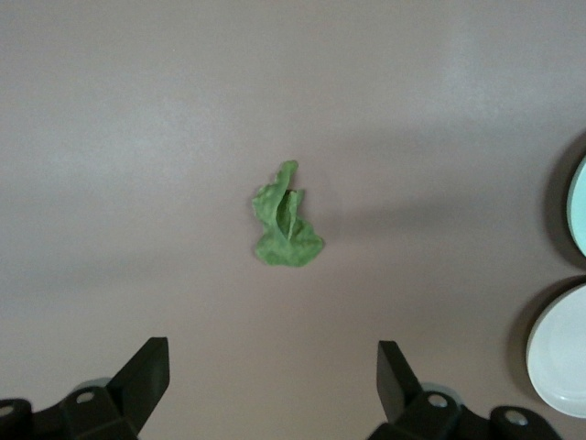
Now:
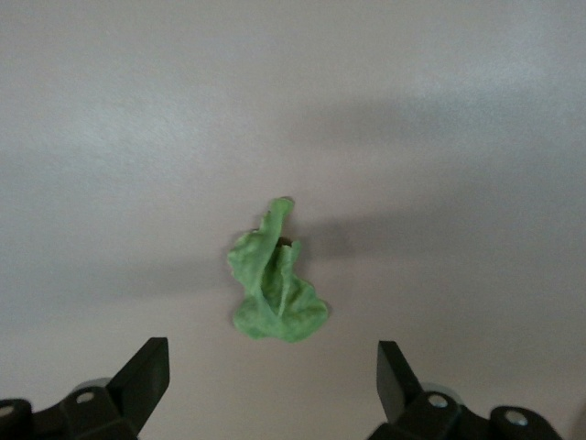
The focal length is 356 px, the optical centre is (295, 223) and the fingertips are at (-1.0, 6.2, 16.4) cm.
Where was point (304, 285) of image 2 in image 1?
[305, 224]
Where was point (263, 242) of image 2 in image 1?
[277, 189]
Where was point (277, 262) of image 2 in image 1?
[286, 204]
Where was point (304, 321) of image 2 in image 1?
[305, 247]
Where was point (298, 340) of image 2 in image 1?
[301, 265]
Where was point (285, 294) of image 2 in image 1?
[292, 225]
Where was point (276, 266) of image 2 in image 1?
[286, 206]
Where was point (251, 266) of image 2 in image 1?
[269, 205]
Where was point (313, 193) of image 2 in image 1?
[312, 158]
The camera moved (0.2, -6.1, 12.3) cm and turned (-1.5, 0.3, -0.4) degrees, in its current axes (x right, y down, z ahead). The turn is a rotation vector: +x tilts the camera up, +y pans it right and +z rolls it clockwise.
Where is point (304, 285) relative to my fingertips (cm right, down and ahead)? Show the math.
Match in image 1: (305, 224)
Lens distortion: small
With the camera's turn undone = (305, 224) rotated by (1.5, -0.3, 0.4) degrees = (303, 215)
Parallax in y = 215 - 285 = -70 px
Pixels from centre = 215 - 223 = -8 px
Depth = (focal length × move down - pixels from centre × move ahead) / parallax = (356 × (-6.1) - (-8) × 12.3) / (-70) = (-2171.6 - (-98.4)) / (-70) = -2073.2 / (-70) = 29.6 cm
Right of the camera = (x - centre x) × depth / focal length = (304 - 295) × 29.6 / 356 = 0.7 cm
Down from the camera = (y - centre y) × depth / focal length = (285 - 223) × 29.6 / 356 = 5.2 cm
From the fingertips = (right, down, depth) - fingertips = (0.7, 5.2, 29.6) - (-1.0, 6.2, 16.4) = (1.7, -1.0, 13.2) cm
If I closed now, would that point be between the fingertips? no
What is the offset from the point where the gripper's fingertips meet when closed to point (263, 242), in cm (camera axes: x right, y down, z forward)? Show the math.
Match in image 1: (277, 189)
Lens distortion: small
With the camera's turn undone = (277, 189) rotated by (1.5, -0.3, 0.4) degrees = (275, 179)
Parallax in y = 179 - 242 = -63 px
Pixels from centre = 179 - 223 = -44 px
Depth = (focal length × move down - pixels from centre × move ahead) / parallax = (356 × (-6.1) - (-44) × 12.3) / (-63) = (-2171.6 - (-541.2)) / (-63) = -1630.4 / (-63) = 25.9 cm
Right of the camera = (x - centre x) × depth / focal length = (263 - 295) × 25.9 / 356 = -2.3 cm
Down from the camera = (y - centre y) × depth / focal length = (242 - 223) × 25.9 / 356 = 1.4 cm
From the fingertips = (right, down, depth) - fingertips = (-2.3, 1.4, 25.9) - (-1.0, 6.2, 16.4) = (-1.3, -4.8, 9.5) cm
If I closed now, would that point be between the fingertips? no
